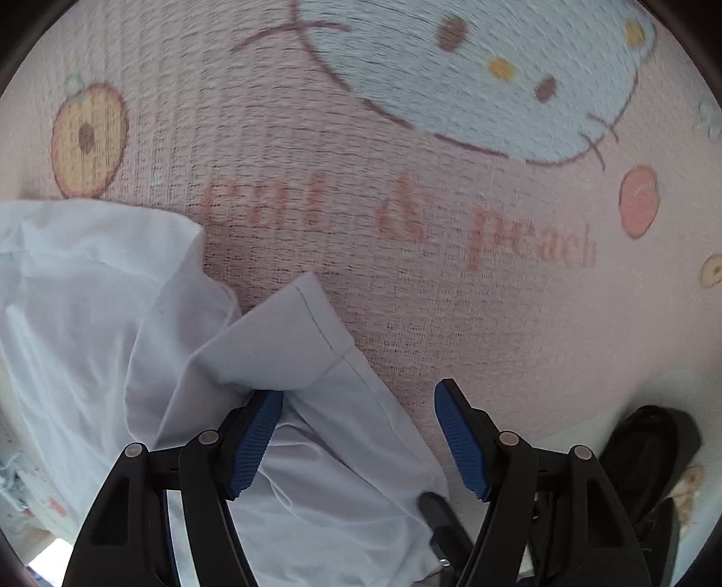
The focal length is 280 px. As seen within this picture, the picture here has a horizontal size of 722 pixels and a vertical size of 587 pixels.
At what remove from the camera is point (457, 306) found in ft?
0.42

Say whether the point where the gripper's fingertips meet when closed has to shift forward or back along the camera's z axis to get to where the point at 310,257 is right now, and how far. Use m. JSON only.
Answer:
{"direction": "back", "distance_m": 0.026}

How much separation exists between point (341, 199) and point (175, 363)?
0.309ft

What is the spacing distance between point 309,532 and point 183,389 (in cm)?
12.6

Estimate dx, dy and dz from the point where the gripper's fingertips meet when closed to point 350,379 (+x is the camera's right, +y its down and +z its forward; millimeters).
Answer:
(-3, -4, -16)

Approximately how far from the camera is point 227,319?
99 millimetres

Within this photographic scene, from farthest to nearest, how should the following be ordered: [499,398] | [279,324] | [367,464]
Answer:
[499,398] → [367,464] → [279,324]

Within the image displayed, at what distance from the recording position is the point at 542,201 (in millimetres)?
125

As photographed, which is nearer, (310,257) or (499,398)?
(310,257)

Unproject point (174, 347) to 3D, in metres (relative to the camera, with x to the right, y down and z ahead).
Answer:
(-0.075, 0.017, 0.094)

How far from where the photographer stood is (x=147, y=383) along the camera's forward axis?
9.3cm

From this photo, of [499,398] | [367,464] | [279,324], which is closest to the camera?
[279,324]

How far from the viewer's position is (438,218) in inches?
4.37

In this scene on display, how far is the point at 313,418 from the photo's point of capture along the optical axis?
4.55 inches

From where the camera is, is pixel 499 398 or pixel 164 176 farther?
pixel 499 398

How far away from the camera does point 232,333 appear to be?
8.6cm

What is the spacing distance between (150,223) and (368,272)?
0.301 feet

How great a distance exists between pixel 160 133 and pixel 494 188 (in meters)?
0.15

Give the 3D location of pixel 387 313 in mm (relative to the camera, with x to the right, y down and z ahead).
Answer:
(12, 3, 119)

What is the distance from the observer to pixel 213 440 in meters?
0.07

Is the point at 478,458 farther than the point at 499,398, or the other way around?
the point at 499,398

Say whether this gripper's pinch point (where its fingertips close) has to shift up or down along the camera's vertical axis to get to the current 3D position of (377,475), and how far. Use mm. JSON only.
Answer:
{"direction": "down", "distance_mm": 51}

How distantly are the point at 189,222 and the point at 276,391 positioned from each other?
75mm

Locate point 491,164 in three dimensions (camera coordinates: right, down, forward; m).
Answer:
(0.063, -0.067, 0.109)

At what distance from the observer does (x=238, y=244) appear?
97mm

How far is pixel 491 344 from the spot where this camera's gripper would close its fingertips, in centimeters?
7.5

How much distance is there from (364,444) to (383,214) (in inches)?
4.06
